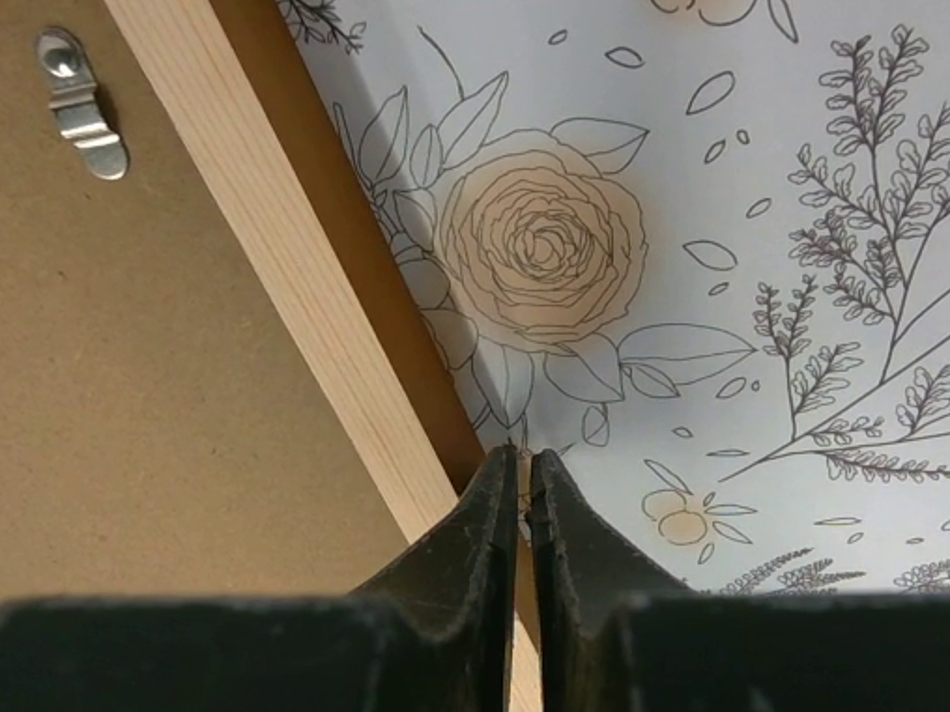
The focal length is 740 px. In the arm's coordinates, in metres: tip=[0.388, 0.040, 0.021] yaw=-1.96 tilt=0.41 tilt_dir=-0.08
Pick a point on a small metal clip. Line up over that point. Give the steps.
Small metal clip: at (68, 70)
Where the gripper would land: (526, 441)
Gap right in the picture ≈ -0.073 m
Gap up in the picture ≈ 0.075 m
Picture right, in the arm's axes = (cos(yaw), sin(yaw)) = (cos(-1.96), sin(-1.96)) = (-0.379, -0.925)
Picture up, in the arm's axes = (-sin(yaw), cos(yaw)) = (0.925, -0.379)
Move = gap right × picture right + gap up × picture up = -0.073 × (-0.379, -0.925) + 0.075 × (0.925, -0.379) = (0.097, 0.039) m
New position = tip + move = (0.388, 0.040) + (0.097, 0.039) = (0.485, 0.079) m
Length of the move = √(0.097² + 0.039²) = 0.105 m
Lined up already (within 0.02 m)? 0.105 ≥ 0.02, so no
